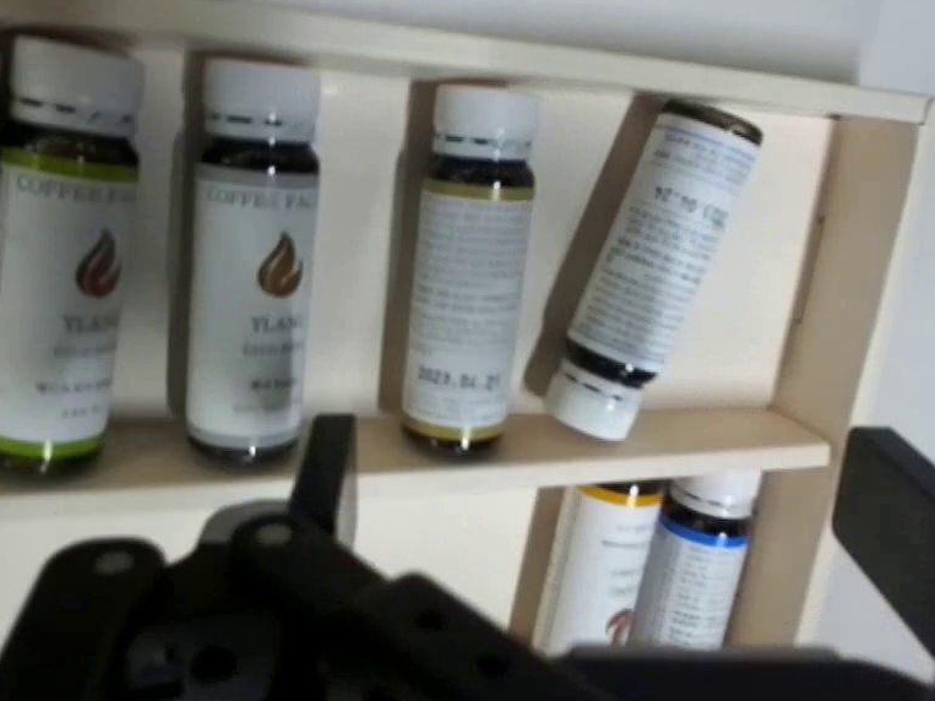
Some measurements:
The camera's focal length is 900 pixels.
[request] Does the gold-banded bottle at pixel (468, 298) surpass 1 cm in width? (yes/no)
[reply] Yes.
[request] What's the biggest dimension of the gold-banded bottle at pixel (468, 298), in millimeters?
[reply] It measures roughly 76 mm.
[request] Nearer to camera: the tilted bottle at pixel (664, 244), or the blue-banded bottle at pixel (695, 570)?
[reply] The nearer one is the tilted bottle.
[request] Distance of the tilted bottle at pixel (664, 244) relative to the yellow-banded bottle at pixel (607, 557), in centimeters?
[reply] Roughly 7.7 cm in a straight line.
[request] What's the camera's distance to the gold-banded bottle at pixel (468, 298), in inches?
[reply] 7.4 in.
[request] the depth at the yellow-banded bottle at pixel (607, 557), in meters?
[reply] That's 0.221 m.
